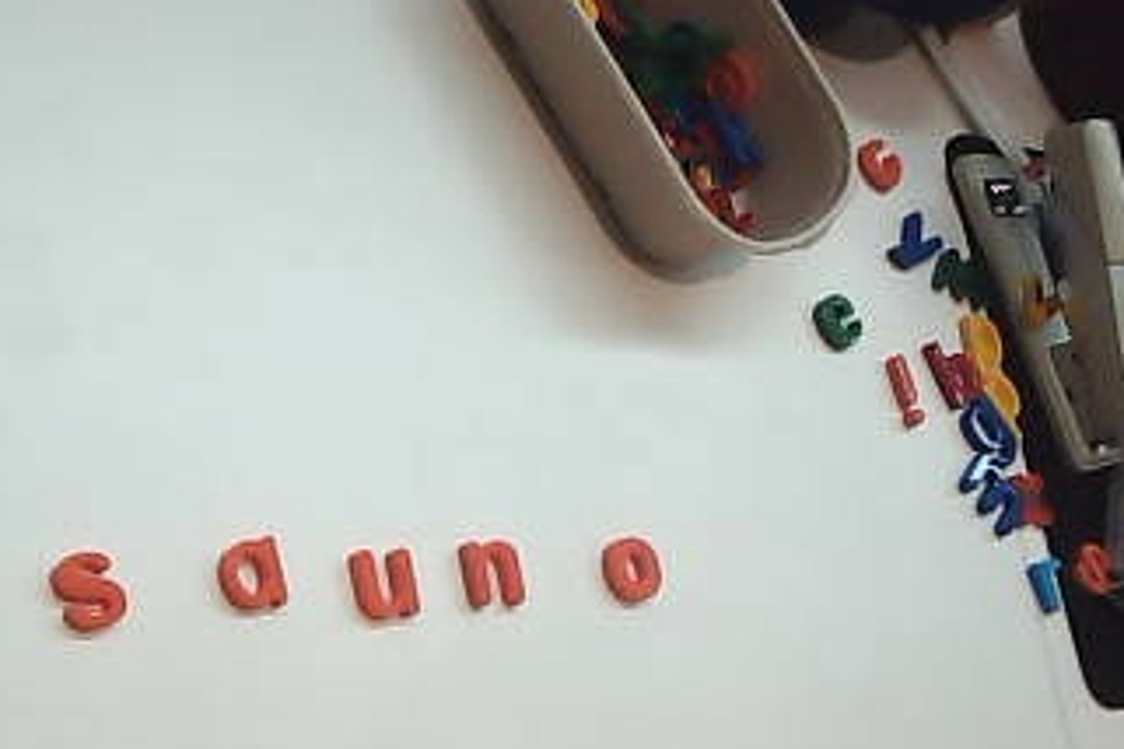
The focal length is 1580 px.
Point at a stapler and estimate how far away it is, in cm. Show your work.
Position in the image: (1052, 236)
Edge pixels: (1037, 175), (1106, 468)
Span in the image = √((1106 - 1037)² + (468 - 175)²) = 301 px
True span ≈ 14.4 cm
Distance from the camera = focal length × true span / span in the image = 1580 × 14.4 / 301 = 75.6 cm
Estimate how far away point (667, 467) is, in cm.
61.7
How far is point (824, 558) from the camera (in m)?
0.650
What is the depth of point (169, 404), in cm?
50.9
